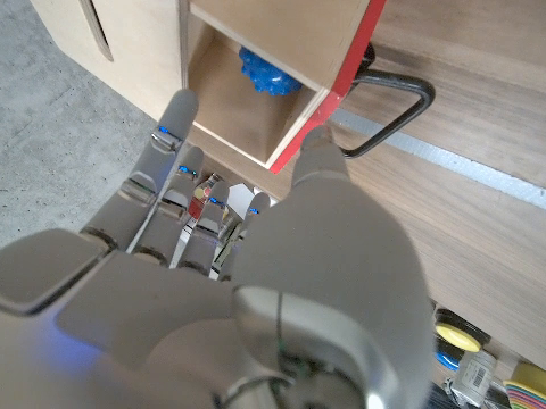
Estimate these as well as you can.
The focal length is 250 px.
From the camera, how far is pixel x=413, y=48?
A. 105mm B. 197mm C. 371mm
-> B
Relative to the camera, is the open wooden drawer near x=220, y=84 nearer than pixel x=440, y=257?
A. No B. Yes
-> B
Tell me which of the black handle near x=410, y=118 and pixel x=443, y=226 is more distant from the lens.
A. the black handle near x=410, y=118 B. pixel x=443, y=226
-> B
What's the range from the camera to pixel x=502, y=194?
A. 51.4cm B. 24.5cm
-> B
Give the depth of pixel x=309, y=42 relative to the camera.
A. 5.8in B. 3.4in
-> A
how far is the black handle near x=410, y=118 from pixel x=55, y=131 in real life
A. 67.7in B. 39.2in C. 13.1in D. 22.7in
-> D
